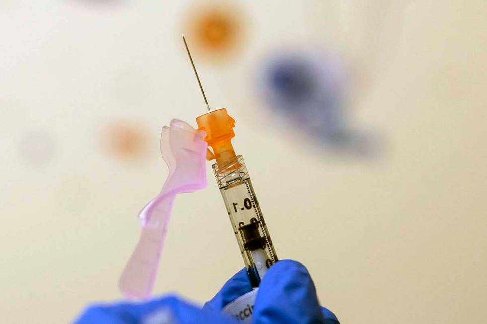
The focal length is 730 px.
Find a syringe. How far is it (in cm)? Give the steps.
Pixel: (236, 190)
Edge pixels: (183, 35), (258, 285)
Apparent size = √((258 - 183)² + (285 - 35)²) = 261 px
Physical size ≈ 6.6 cm
Depth = focal length · physical size / apparent size = 730 · 6.6 / 261 = 18.5 cm
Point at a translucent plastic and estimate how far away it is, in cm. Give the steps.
Pixel: (160, 208)
Edge pixels: (130, 296), (193, 128)
Apparent size = √((193 - 130)² + (296 - 128)²) = 179 px
Physical size ≈ 4.0 cm
Depth = focal length · physical size / apparent size = 730 · 4.0 / 179 = 16.3 cm
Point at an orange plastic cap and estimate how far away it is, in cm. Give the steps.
Pixel: (218, 134)
Edge pixels: (213, 110), (224, 163)
Apparent size = √((224 - 213)² + (163 - 110)²) = 54 px
Physical size ≈ 1.3 cm
Depth = focal length · physical size / apparent size = 730 · 1.3 / 54 = 17.6 cm
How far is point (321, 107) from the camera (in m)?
0.246
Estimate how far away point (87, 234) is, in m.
0.254
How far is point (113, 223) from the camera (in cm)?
25.4
